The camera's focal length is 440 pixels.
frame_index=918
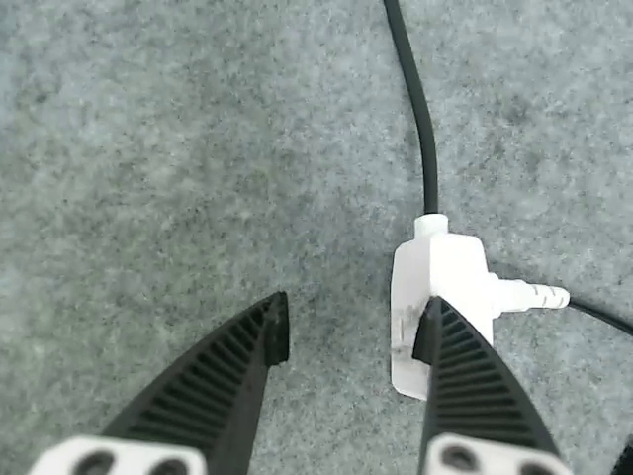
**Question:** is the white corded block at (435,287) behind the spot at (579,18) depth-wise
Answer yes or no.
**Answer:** No.

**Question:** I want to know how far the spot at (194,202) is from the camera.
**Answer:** Approx. 6.0 inches.

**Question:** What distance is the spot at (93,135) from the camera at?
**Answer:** Approx. 5.9 inches.

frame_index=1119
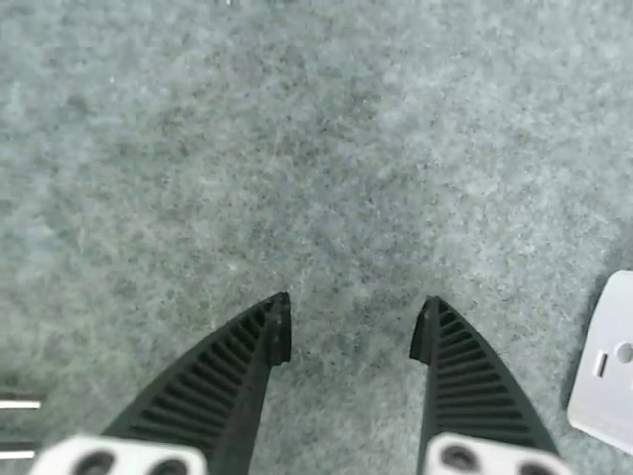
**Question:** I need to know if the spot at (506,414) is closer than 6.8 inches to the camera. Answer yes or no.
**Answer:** Yes.

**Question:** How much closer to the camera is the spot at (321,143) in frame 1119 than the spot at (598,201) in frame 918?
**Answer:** 2.0 inches.

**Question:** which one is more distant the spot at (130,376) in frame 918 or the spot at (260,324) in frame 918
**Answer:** The spot at (130,376) in frame 918.

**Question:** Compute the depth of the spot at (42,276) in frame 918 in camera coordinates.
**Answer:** Approx. 5.5 inches.

